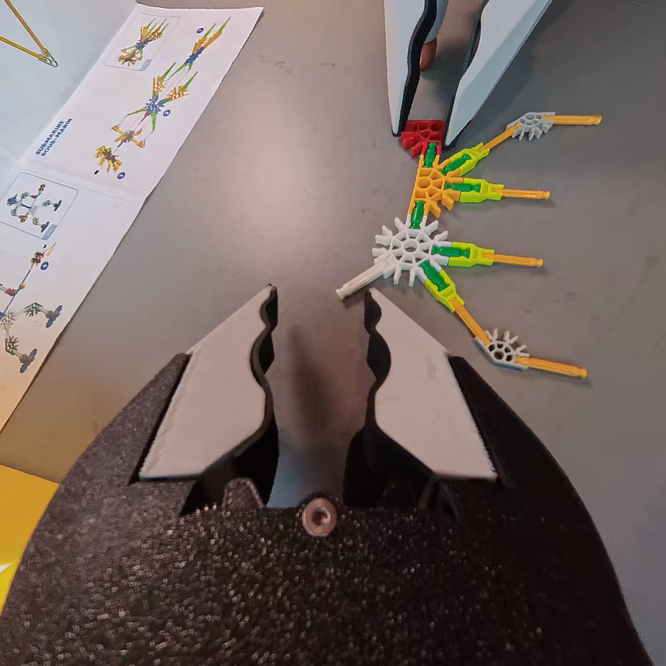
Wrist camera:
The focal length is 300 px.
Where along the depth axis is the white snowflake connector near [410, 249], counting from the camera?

about 6.2 in

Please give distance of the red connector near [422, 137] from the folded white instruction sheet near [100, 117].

about 10.4 in

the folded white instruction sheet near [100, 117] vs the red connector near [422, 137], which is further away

the folded white instruction sheet

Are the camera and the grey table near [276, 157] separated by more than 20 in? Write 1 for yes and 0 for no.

0

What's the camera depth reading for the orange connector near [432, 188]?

about 6.3 in

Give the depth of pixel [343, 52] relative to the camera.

about 8.2 in

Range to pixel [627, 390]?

about 4.9 in

